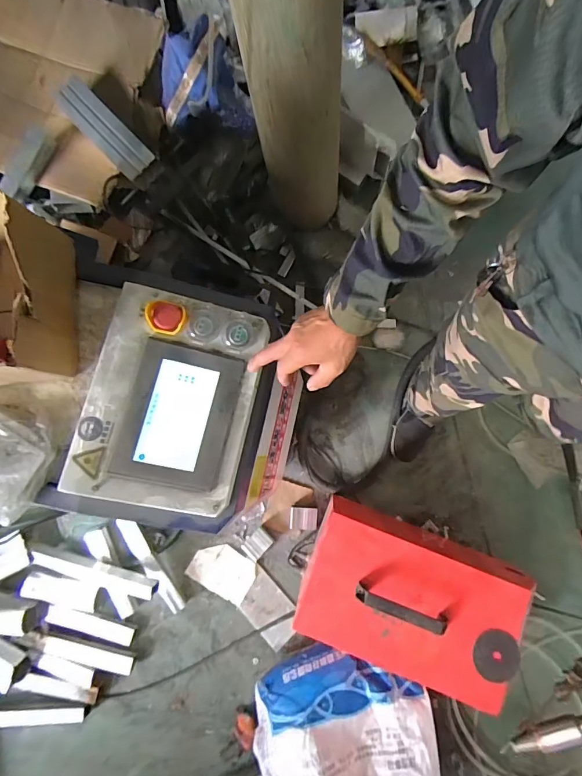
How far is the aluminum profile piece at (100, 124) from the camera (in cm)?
113.5
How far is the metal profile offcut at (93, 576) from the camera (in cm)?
112.5
